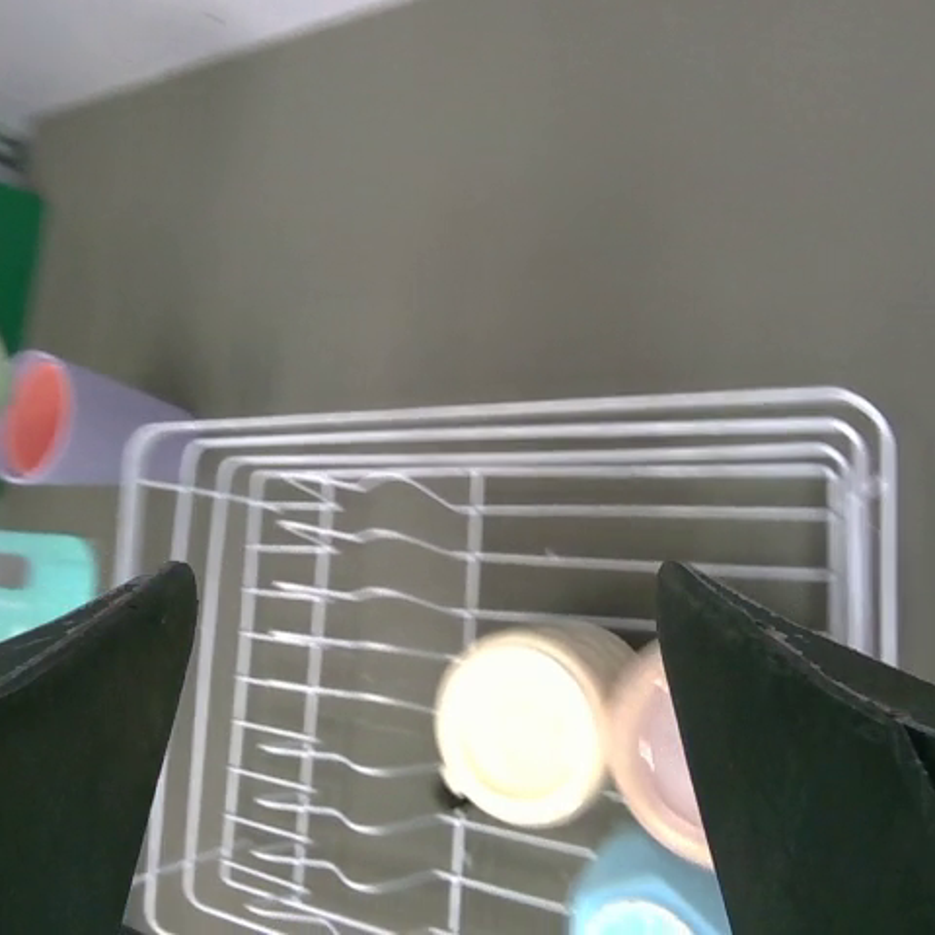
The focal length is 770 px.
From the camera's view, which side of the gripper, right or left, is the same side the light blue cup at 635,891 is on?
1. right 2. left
1
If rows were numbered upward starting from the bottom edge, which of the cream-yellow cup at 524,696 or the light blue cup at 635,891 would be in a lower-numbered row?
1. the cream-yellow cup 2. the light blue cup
2
